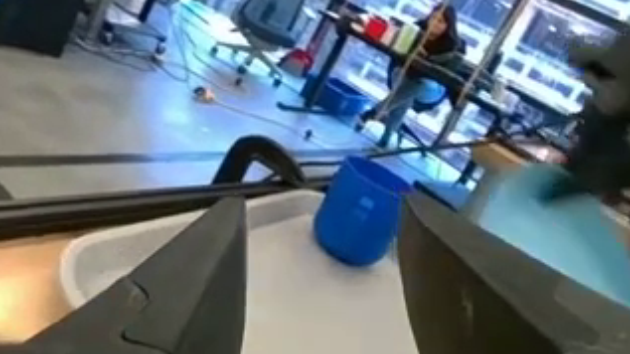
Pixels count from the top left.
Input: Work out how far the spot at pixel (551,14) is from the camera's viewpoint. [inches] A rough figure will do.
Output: 179 in
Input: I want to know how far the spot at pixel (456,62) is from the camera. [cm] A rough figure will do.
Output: 440 cm
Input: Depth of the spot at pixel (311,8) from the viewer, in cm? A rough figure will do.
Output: 522 cm
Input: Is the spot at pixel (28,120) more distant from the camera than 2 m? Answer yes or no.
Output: yes
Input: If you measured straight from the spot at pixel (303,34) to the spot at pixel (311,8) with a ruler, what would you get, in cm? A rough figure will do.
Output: 22 cm
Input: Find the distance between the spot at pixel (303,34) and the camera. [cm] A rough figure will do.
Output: 526 cm
